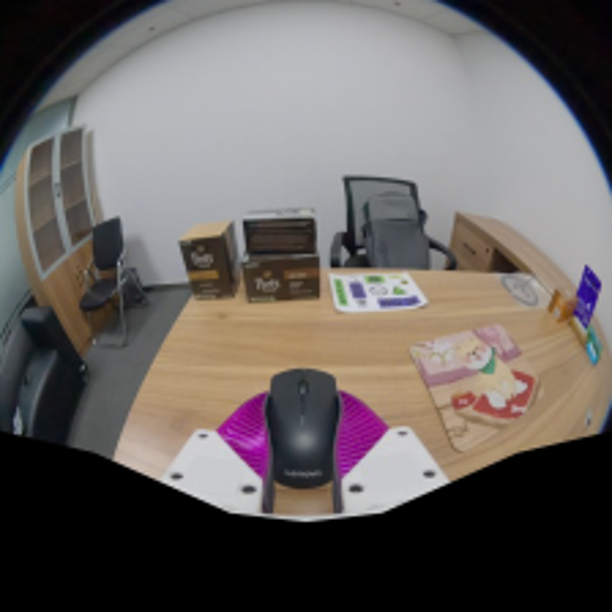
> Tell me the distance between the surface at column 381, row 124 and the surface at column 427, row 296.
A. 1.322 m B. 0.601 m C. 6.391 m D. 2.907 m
A
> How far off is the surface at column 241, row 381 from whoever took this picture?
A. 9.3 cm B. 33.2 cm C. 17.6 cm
B
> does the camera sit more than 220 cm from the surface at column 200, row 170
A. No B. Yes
A
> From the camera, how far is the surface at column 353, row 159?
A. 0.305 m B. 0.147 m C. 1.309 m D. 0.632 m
C
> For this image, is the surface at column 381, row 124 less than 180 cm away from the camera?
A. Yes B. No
A
